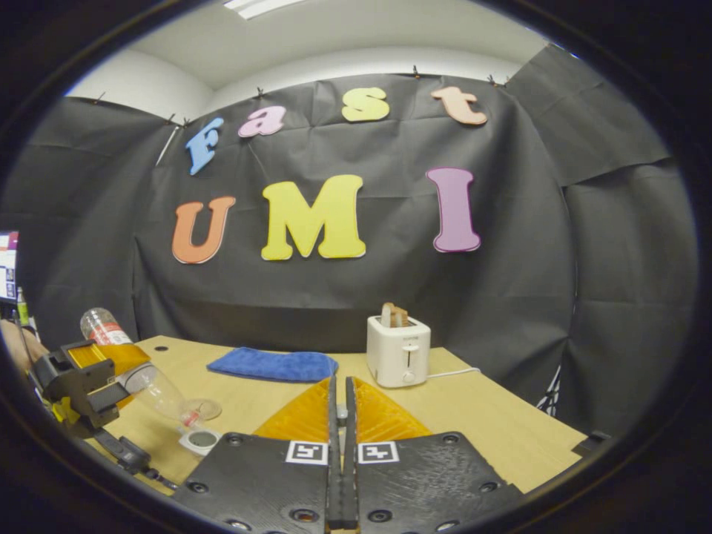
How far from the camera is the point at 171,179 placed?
0.904 meters

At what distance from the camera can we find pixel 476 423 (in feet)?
0.943

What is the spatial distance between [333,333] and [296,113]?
1087 millimetres

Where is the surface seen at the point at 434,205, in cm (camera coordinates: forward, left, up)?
(68.3, -24.0, 21.4)

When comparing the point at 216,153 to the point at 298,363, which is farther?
the point at 216,153

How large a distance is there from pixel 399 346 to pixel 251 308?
20.32 inches

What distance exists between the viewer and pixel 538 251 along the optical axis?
0.580 meters

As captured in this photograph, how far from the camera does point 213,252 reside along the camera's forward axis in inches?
30.74

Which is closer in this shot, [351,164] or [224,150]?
[351,164]

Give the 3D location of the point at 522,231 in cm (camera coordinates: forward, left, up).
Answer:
(60.1, -51.4, 12.8)

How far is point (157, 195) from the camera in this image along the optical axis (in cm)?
89.0

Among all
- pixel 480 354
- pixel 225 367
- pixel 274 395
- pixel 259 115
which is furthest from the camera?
pixel 259 115

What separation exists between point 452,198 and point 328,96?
84.2cm

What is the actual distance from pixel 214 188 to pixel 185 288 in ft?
1.610

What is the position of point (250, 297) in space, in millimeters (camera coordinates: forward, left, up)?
(740, 353, -113)

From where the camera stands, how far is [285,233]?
76.7cm

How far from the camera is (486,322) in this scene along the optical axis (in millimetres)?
630

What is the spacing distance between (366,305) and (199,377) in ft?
1.756

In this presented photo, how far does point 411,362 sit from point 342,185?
63.8 cm

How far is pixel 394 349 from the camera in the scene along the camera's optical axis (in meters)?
0.470

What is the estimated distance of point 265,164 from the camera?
83.4 cm

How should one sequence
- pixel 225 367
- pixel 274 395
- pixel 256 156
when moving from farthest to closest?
pixel 256 156, pixel 225 367, pixel 274 395

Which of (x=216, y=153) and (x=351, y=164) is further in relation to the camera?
(x=216, y=153)
